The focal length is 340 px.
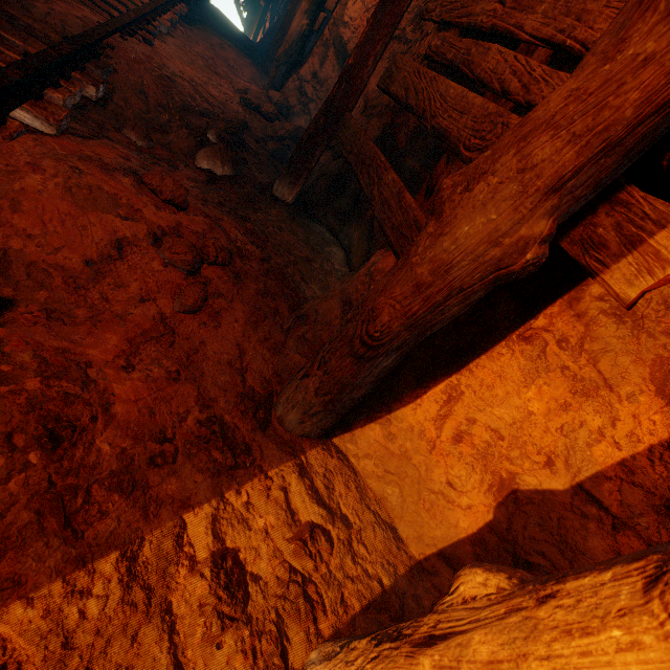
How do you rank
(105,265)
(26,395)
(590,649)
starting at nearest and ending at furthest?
(590,649), (26,395), (105,265)

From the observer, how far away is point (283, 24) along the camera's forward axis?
7.14 m

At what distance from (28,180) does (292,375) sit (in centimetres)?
156

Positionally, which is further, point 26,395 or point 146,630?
point 26,395

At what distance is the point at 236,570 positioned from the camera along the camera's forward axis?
1197mm

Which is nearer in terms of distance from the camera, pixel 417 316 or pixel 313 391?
pixel 417 316

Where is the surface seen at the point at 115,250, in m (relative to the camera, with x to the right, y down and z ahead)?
(-1.12, -0.43, 1.71)

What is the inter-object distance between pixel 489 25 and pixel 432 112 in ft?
1.48

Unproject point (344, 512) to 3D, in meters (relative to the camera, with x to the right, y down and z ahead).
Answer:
(0.05, 0.82, 1.55)

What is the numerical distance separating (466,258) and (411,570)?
1.38 meters

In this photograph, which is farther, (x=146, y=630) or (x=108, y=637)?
(x=146, y=630)

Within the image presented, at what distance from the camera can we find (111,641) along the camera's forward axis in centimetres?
90

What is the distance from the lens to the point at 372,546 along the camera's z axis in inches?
60.2

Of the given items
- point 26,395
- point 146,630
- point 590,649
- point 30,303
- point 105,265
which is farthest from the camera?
point 105,265

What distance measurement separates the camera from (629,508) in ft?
3.83

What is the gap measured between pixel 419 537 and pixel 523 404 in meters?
0.80

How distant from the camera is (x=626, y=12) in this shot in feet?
2.92

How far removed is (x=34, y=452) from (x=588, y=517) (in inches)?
73.9

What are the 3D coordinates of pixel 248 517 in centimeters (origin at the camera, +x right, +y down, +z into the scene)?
(-34, 72, 133)

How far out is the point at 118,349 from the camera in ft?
4.83

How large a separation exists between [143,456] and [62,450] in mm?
251

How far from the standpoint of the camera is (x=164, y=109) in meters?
3.12

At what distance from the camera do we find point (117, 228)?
175 cm
